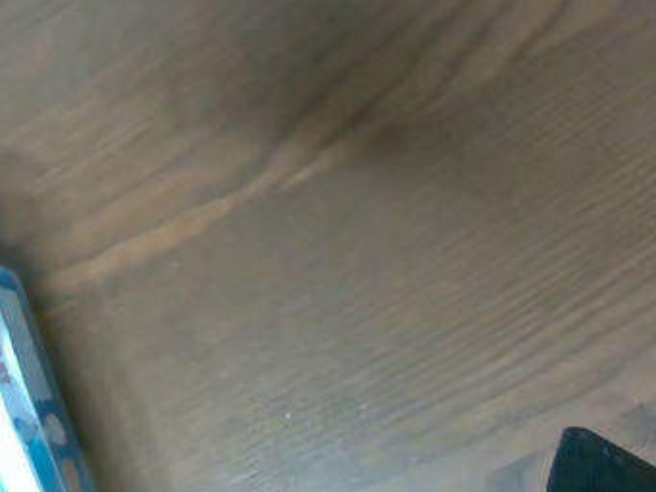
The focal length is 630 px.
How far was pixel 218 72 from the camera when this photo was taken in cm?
37.9

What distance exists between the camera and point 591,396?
0.32 metres

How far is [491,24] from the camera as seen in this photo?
0.36m

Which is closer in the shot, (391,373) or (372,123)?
(391,373)

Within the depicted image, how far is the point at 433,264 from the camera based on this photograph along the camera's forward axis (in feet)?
1.12

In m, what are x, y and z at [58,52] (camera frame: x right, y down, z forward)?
(-0.181, -0.130, 0.398)

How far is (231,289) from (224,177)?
0.219 feet

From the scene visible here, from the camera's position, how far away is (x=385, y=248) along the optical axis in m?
0.35

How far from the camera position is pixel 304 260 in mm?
350

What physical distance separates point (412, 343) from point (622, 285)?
0.10 m

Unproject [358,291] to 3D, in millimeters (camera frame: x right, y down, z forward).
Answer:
(15, 24, 344)

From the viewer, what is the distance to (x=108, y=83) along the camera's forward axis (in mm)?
388

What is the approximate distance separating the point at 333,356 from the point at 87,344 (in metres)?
0.15

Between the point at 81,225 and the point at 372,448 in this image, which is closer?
the point at 372,448

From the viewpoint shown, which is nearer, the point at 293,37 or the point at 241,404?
the point at 241,404

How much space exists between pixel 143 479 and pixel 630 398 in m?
0.25

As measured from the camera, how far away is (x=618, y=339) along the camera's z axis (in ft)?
1.06

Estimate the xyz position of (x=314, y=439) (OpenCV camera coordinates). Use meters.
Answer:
(-0.008, 0.102, 0.331)

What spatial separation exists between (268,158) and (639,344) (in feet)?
0.70

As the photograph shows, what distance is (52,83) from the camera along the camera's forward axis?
394mm

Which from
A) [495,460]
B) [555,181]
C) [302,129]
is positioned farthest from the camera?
[302,129]

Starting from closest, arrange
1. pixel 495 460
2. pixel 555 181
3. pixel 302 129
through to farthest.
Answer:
1. pixel 495 460
2. pixel 555 181
3. pixel 302 129

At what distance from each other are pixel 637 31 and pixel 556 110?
2.31 inches
